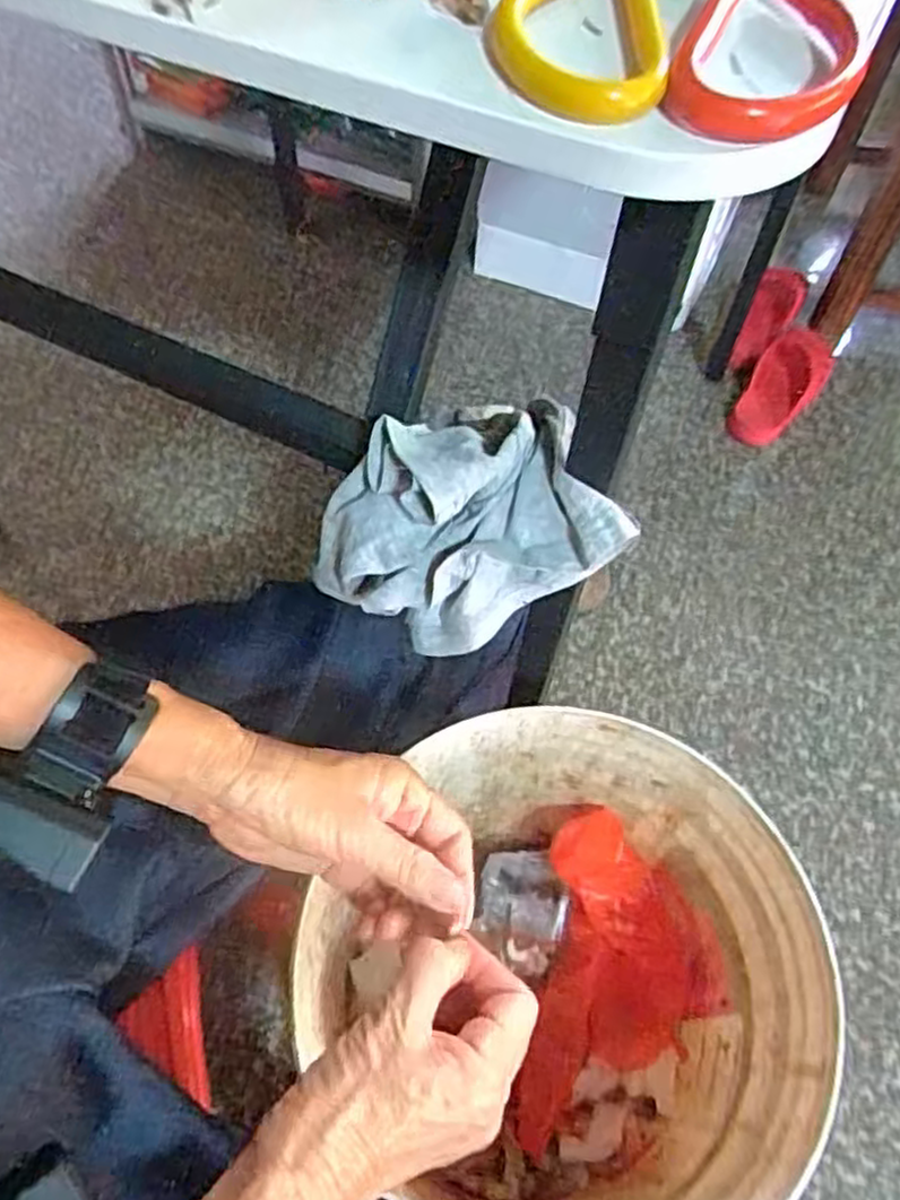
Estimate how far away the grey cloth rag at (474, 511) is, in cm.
44.4
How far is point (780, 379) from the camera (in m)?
1.042
